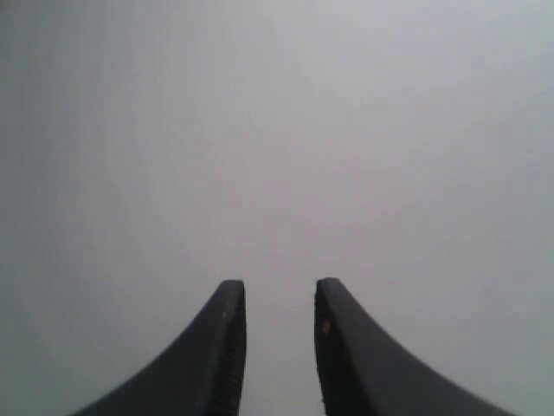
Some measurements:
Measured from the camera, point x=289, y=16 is 0.480 m away.
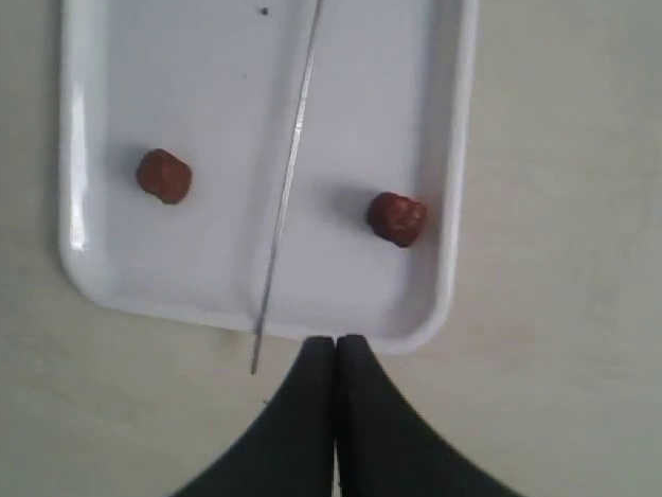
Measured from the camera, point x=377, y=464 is 0.070 m away.
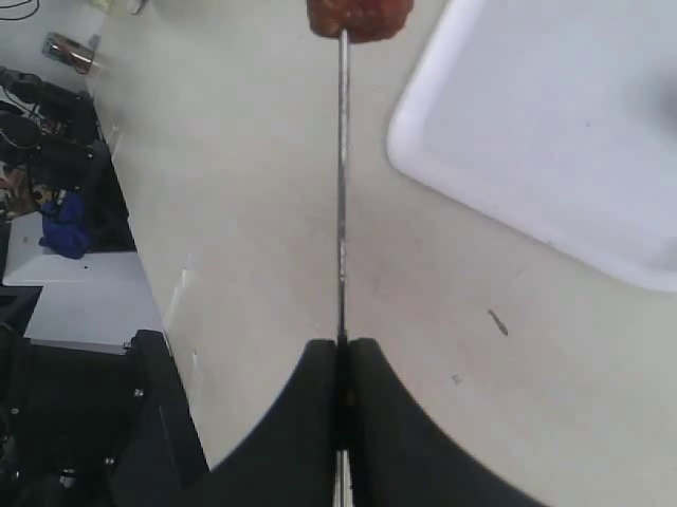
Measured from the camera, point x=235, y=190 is 0.480 m away.
